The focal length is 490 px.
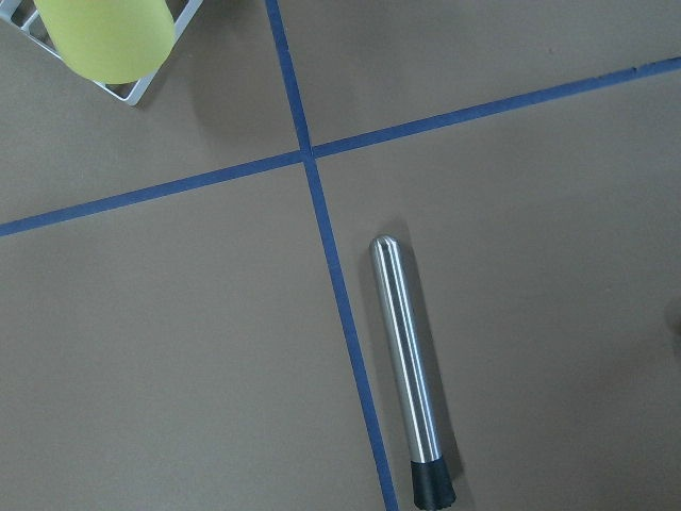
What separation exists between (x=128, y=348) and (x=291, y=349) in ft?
0.437

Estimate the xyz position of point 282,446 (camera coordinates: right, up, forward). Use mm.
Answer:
(-47, -152, 399)

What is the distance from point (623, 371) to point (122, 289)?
40.4 centimetres

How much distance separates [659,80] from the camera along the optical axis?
38.4 cm

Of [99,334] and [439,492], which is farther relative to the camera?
[99,334]

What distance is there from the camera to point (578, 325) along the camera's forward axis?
38.9 centimetres

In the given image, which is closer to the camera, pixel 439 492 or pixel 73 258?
pixel 439 492

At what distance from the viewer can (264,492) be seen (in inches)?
15.75

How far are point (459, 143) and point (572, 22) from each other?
0.422ft

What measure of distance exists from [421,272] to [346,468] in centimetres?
16.9

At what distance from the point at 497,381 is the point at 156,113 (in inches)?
13.67

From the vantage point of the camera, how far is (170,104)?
1.310ft

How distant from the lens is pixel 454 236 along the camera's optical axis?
39.2 cm

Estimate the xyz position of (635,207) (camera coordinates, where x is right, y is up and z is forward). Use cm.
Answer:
(23.0, 4.0, 38.6)

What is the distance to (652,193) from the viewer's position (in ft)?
1.264

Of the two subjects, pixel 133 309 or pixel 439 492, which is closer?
pixel 439 492

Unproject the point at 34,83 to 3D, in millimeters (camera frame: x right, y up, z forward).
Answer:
(-251, 143, 403)

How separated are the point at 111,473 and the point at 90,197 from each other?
0.226 meters

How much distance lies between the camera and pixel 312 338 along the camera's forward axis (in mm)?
398

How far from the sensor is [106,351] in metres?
0.404

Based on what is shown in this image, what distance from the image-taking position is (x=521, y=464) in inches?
15.43
